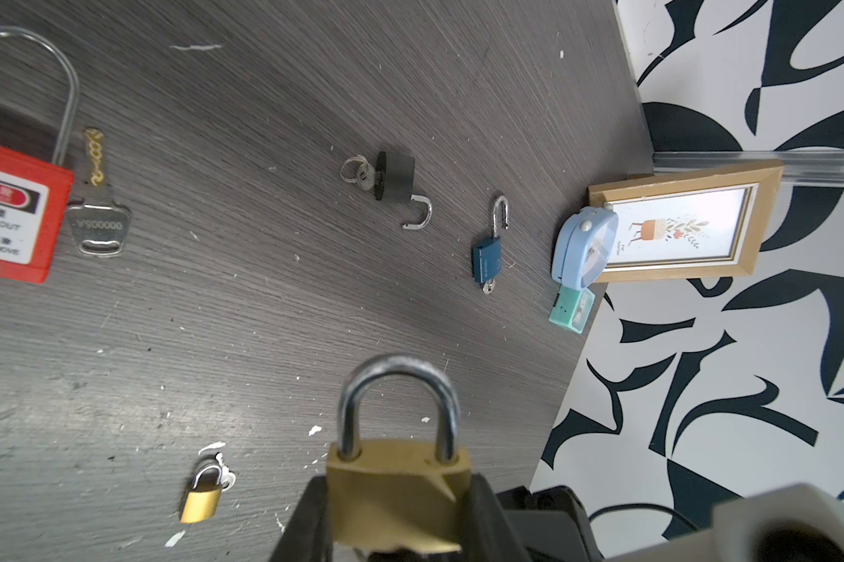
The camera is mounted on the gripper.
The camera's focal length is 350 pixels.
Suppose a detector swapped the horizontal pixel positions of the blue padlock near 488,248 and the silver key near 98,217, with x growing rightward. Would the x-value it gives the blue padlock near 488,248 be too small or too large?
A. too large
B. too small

B

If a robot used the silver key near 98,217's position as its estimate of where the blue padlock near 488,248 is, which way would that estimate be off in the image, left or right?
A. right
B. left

B

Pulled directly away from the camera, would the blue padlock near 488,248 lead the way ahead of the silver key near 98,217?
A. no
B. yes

B

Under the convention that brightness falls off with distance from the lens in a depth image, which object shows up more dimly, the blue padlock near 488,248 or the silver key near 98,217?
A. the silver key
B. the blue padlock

B

